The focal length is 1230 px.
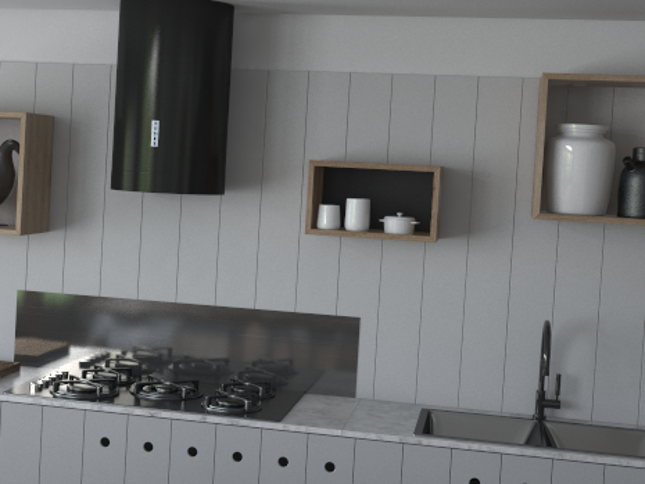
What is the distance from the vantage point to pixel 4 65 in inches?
185

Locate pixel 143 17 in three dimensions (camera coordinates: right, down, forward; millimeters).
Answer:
(-620, -778, 4184)

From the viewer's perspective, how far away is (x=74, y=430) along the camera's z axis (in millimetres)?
4128

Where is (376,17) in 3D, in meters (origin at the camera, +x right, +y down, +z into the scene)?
(0.19, -0.82, 4.49)

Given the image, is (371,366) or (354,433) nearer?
(354,433)

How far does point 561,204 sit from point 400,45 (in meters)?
0.83

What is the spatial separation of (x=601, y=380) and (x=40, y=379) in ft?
6.52

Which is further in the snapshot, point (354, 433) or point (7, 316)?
point (7, 316)

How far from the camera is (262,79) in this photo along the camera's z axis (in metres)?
4.55

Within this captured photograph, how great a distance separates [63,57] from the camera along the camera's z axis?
15.3 feet

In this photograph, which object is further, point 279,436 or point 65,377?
point 65,377

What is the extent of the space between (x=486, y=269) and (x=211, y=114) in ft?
3.71

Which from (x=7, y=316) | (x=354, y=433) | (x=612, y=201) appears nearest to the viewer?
(x=354, y=433)

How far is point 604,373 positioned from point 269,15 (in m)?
1.75

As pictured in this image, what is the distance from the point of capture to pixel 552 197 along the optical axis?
13.9 feet

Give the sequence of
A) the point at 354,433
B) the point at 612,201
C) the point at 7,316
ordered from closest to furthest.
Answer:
the point at 354,433, the point at 612,201, the point at 7,316

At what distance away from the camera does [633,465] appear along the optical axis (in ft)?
12.8

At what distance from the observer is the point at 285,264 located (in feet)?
15.0

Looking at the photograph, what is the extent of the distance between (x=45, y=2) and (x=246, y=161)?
3.13 ft

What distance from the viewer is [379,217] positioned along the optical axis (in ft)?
14.8

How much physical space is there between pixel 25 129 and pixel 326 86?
112 centimetres

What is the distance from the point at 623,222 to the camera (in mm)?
4125

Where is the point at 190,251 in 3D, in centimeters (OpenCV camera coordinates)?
(-50, 4, 462)
